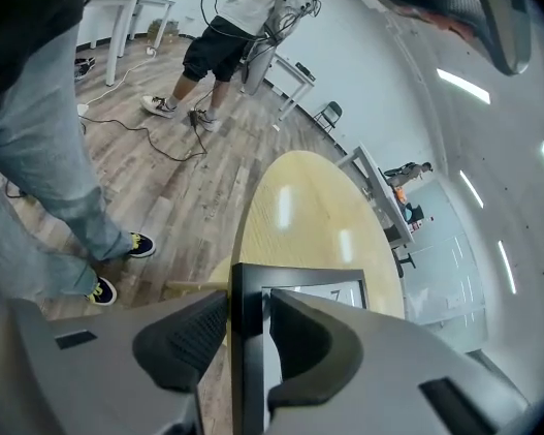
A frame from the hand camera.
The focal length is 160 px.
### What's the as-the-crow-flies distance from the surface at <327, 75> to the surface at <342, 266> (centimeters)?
Approximately 422.1 cm.

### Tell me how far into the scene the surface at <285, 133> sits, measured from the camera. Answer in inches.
Approximately 85.3 in.

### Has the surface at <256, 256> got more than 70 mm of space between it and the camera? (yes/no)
Yes.

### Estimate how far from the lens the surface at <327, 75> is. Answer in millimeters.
Approximately 2708 mm.

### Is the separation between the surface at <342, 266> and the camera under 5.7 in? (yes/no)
No.

